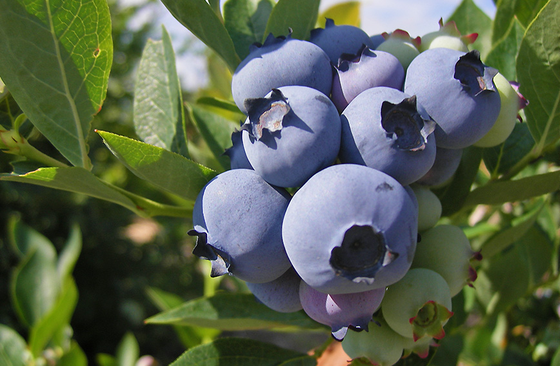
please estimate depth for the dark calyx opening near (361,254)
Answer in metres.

0.070 metres.

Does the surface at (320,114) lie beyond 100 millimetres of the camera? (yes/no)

No.

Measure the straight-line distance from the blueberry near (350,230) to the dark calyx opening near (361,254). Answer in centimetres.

0.4 centimetres.

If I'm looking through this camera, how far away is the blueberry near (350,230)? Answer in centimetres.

6.8 centimetres.

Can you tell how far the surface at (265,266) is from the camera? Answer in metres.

0.077 metres.

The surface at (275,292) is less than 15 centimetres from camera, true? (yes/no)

Yes.

